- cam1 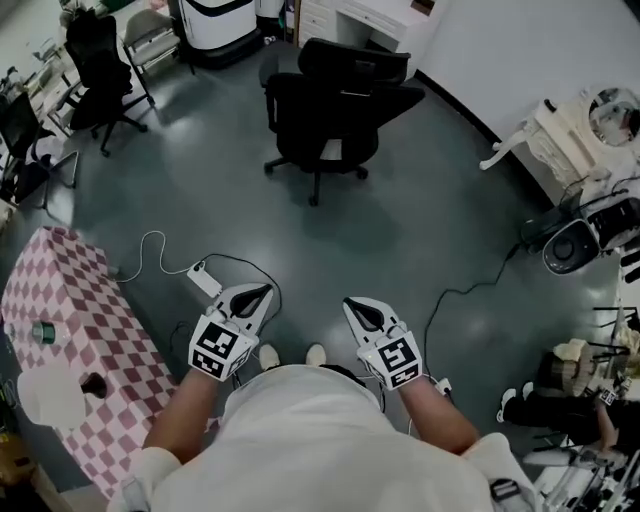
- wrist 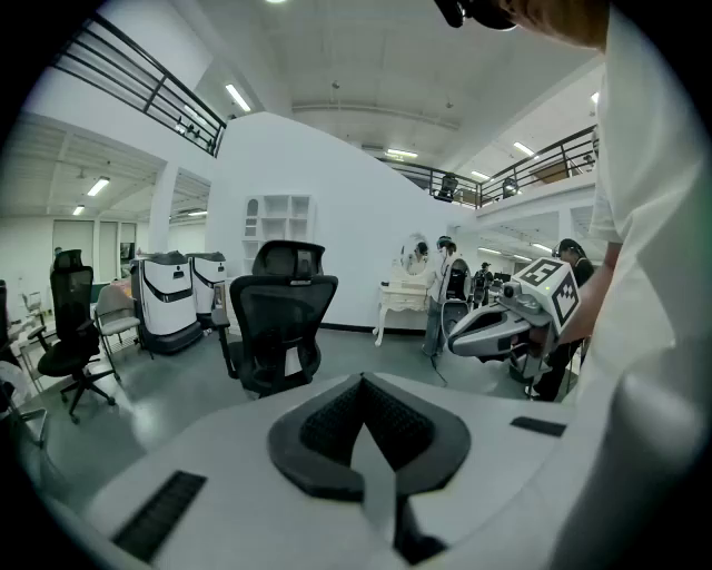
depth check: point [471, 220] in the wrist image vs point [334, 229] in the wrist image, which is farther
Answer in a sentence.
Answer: Of point [471, 220] in the wrist image and point [334, 229] in the wrist image, the one sitting further away is point [471, 220] in the wrist image.
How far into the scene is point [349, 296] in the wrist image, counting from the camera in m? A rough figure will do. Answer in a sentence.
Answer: The distance from the camera to point [349, 296] in the wrist image is 2.3 m.
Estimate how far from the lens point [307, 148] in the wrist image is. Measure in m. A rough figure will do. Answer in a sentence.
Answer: The depth of point [307, 148] in the wrist image is 1.9 m.
